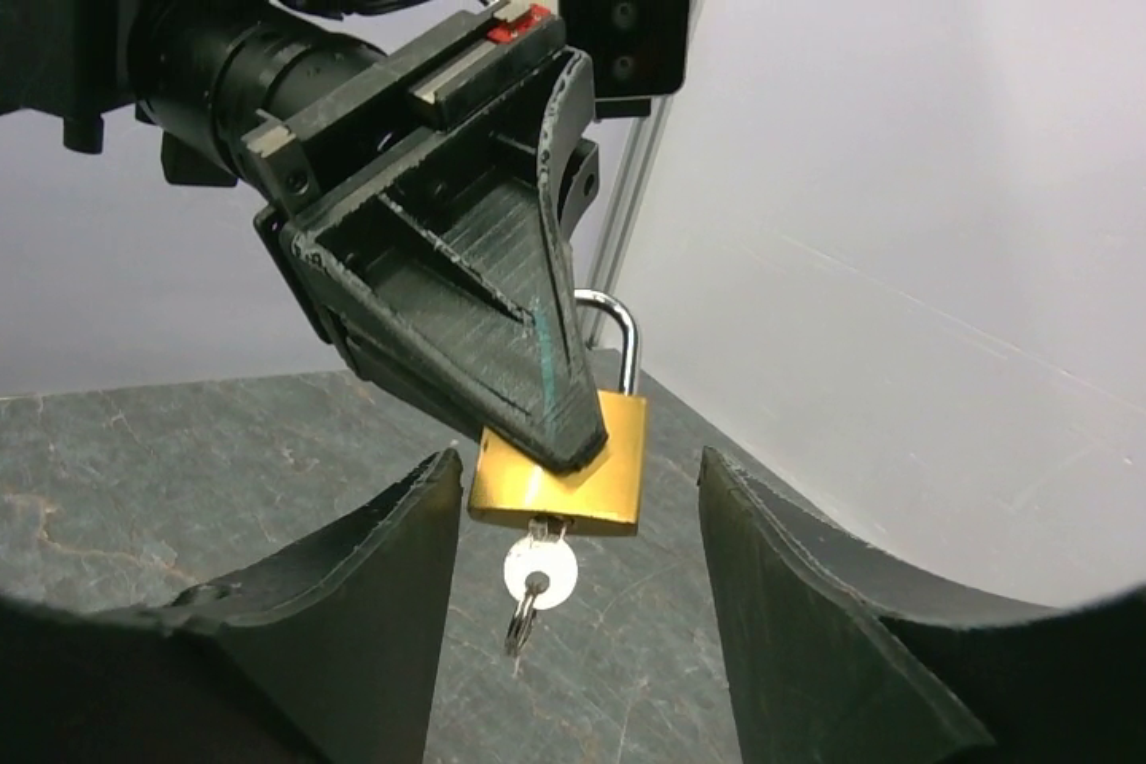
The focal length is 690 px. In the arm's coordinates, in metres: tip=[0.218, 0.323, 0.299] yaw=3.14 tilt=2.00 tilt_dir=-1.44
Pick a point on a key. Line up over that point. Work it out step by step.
Key: at (540, 561)
Going straight down, the gripper lands at: (580, 463)
Offset right in the image ~ -0.004 m
Offset up in the image ~ -0.017 m
Image right, in the arm's axes = (cos(yaw), sin(yaw)) = (cos(3.14), sin(3.14)) = (-1.000, 0.002)
Image up, in the arm's axes = (-sin(yaw), cos(yaw)) = (-0.002, -1.000)
Move = offset right * image right + offset up * image up = -0.004 * (-1.000, 0.002) + (-0.017) * (-0.002, -1.000) = (0.004, 0.017) m
New position = tip + move = (0.218, 0.323) + (0.004, 0.017) = (0.222, 0.340) m
Distance to move = sqrt(0.004**2 + 0.017**2) = 0.017 m
Lined up to begin with (within 0.02 m)? 0.017 < 0.02, so yes
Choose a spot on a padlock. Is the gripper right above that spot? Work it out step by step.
Padlock: at (521, 492)
Going straight down, the gripper lands at: (580, 463)
Offset right in the image ~ -0.011 m
Offset up in the image ~ -0.008 m
Image right, in the arm's axes = (cos(yaw), sin(yaw)) = (cos(3.14), sin(3.14)) = (-1.000, 0.002)
Image up, in the arm's axes = (-sin(yaw), cos(yaw)) = (-0.002, -1.000)
Move = offset right * image right + offset up * image up = -0.011 * (-1.000, 0.002) + (-0.008) * (-0.002, -1.000) = (0.011, 0.008) m
New position = tip + move = (0.218, 0.323) + (0.011, 0.008) = (0.229, 0.331) m
Distance to move = sqrt(0.011**2 + 0.008**2) = 0.014 m
Lined up (within 0.02 m)? 0.014 < 0.02, so yes
